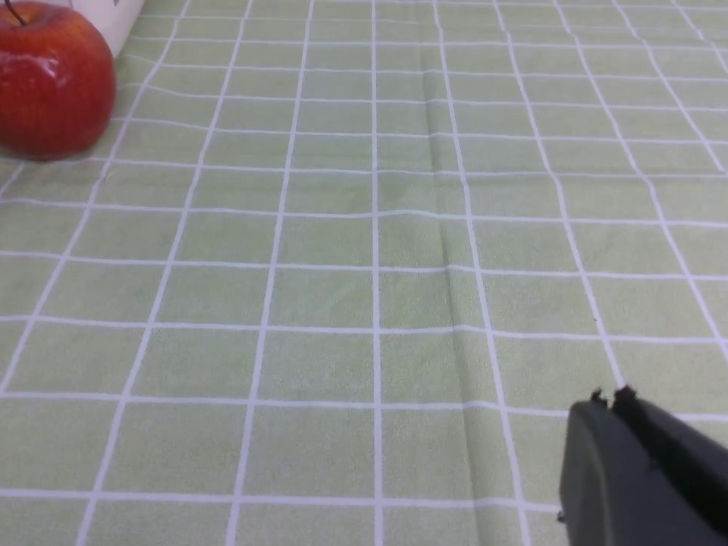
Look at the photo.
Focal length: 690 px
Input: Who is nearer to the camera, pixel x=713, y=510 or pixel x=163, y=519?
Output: Between pixel x=713, y=510 and pixel x=163, y=519, the one closer to the camera is pixel x=713, y=510.
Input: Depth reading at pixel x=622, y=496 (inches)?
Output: The range from the camera to pixel x=622, y=496 is 3.3 inches.
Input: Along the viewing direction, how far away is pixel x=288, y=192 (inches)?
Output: Looking through the camera, pixel x=288, y=192 is about 14.2 inches away.
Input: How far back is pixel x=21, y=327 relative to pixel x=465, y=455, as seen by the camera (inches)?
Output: Subtracting the depth of pixel x=465, y=455 from that of pixel x=21, y=327 gives 1.6 inches.
